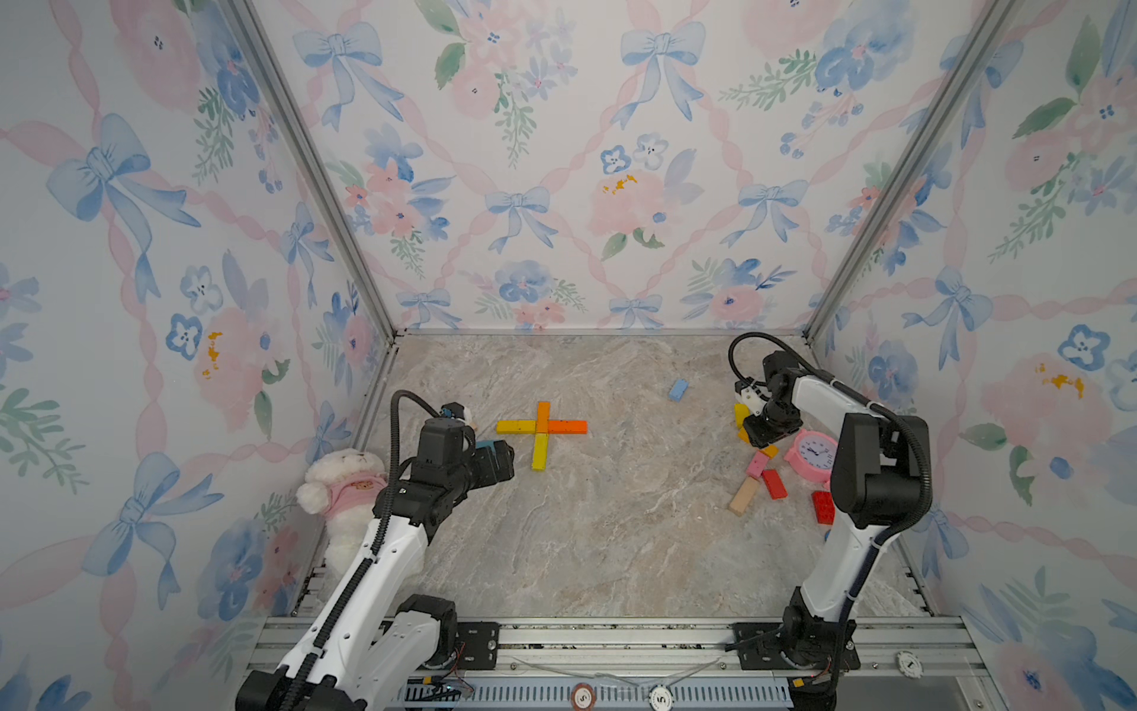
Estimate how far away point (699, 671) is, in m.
0.736
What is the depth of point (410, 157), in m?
0.899
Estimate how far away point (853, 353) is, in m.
1.092
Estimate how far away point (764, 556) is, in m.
0.861
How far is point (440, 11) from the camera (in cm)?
72.0
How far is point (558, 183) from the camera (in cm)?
94.5
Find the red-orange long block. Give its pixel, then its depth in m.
(555, 426), 1.023 m
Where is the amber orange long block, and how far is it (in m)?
(545, 415), 1.052 m
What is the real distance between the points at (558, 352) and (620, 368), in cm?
17.1
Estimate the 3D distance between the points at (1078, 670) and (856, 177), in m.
0.885
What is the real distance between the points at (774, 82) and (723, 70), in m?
0.099
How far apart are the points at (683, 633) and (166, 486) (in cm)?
81.2
